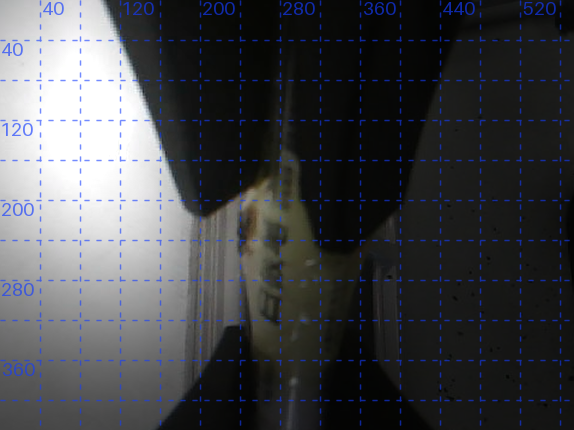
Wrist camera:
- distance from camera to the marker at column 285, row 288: 8.5 centimeters.
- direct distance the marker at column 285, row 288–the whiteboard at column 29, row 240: 11.7 centimeters.
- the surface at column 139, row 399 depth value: 17.8 centimeters.
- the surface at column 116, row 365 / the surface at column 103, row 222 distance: 4.3 centimeters.
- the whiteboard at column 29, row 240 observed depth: 17.5 centimeters.
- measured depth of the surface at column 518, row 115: 93.7 centimeters.
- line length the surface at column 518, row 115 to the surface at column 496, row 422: 50.0 centimeters.
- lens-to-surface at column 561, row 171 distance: 92.5 centimeters.
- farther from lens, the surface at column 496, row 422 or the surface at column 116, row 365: The surface at column 496, row 422.
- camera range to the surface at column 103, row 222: 18.4 centimeters.
